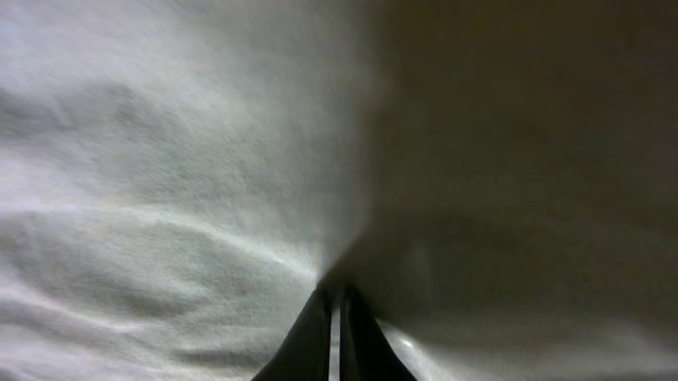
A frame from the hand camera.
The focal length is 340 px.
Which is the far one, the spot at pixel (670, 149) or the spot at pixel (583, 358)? the spot at pixel (583, 358)
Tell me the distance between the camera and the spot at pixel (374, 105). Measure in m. 0.075 metres
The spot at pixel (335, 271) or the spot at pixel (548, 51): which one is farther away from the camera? the spot at pixel (335, 271)
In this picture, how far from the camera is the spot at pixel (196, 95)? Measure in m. 0.087 metres
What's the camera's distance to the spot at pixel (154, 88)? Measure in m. 0.089 metres
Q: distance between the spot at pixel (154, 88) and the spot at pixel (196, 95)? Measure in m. 0.012 metres
